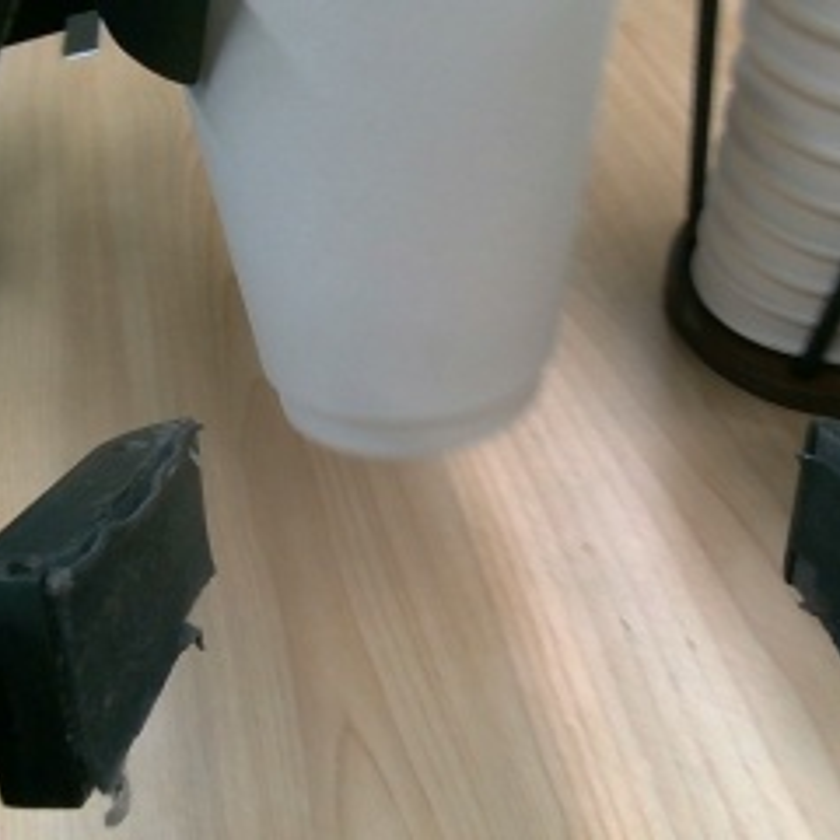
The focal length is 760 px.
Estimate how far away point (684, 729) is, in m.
0.192
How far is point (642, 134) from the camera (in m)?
0.336
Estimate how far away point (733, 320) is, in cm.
24.6
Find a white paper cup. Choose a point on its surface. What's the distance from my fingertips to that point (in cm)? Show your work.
Where the fingertips would meet: at (496, 463), depth ~ 11.2 cm
White paper cup: at (393, 113), depth ~ 10.8 cm
Forward = object depth - fingertip depth = 10.8 - 11.2 = -0.4 cm
Right of the fingertips ~ -1.5 cm
Down from the fingertips ~ -5.0 cm
Total distance = sqrt(forward**2 + right**2 + down**2) = sqrt((-0.4)**2 + (-1.5)**2 + (-5.0)**2) = 5.2 cm
